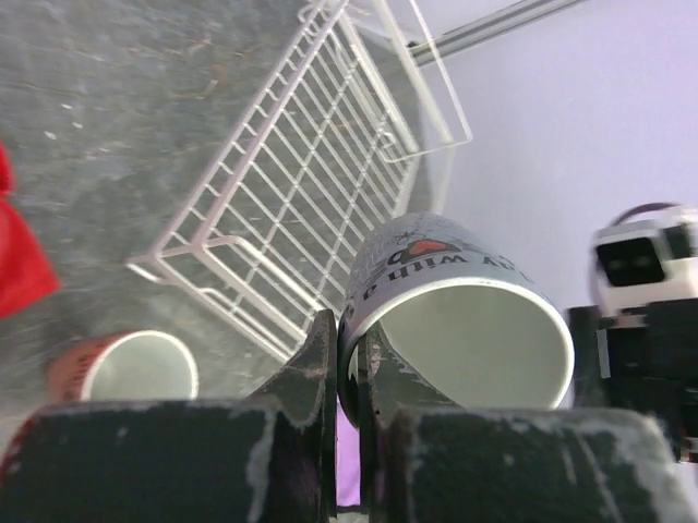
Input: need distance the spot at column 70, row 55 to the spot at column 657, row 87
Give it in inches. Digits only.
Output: 29.9
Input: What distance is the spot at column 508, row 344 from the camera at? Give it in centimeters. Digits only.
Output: 15.4
